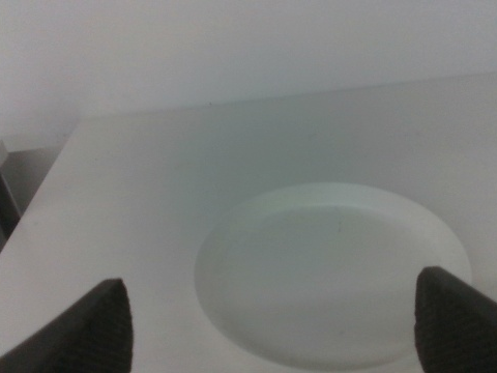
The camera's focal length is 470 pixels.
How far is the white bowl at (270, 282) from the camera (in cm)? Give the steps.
Actual size ≈ 18.6 cm
Edge pixels: (195, 276), (470, 276)
Size in the image = 470 - 195 = 275 px
Depth = focal length * actual size / size in the image = 470 * 18.6 / 275 = 31.8 cm
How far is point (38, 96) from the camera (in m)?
0.605
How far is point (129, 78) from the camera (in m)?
0.596
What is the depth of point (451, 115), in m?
0.555
